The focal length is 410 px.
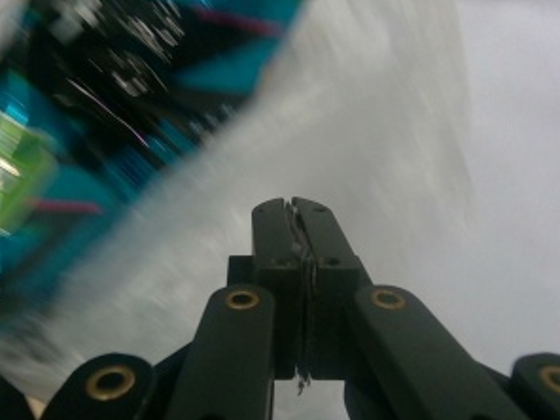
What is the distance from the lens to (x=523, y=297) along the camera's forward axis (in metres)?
0.147

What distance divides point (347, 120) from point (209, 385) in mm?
165

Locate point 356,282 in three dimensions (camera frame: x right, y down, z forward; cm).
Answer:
(1.4, 1.4, 8.0)

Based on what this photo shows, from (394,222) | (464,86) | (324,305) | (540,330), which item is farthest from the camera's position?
(464,86)

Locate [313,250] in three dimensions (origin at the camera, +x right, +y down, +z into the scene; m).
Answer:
(0.007, 0.008, 0.085)

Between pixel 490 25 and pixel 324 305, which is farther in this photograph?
pixel 490 25

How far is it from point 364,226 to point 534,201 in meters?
0.063

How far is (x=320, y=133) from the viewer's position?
198 mm

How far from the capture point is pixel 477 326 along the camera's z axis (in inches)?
5.75

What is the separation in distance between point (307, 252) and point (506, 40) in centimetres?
17.3

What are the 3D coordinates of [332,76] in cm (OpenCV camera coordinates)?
(2.6, -6.8, 21.2)

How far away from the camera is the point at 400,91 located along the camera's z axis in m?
0.199

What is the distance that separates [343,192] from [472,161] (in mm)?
53

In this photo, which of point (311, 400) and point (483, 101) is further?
point (483, 101)

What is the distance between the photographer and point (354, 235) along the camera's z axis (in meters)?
0.172

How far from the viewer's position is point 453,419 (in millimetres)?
48

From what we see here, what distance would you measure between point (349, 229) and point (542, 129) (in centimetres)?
8.7

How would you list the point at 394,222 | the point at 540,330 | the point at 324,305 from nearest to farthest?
1. the point at 324,305
2. the point at 540,330
3. the point at 394,222

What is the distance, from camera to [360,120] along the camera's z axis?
0.646 ft

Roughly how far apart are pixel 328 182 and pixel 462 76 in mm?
80

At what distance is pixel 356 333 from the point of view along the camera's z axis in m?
0.069

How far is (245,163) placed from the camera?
0.200 metres

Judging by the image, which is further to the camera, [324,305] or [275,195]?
[275,195]
